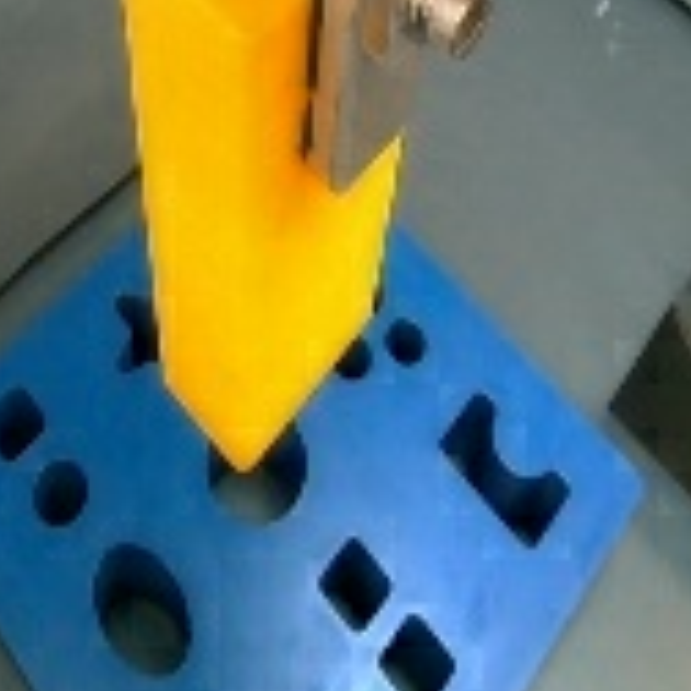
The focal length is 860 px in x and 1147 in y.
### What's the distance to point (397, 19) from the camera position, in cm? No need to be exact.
12 centimeters from the camera.

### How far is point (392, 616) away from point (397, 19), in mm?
approx 257 millimeters

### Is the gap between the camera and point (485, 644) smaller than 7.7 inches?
No.

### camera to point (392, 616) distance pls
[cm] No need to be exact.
Roughly 35 centimeters.

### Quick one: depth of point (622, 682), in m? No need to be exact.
Around 0.41 meters.

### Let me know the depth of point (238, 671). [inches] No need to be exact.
Around 13 inches.

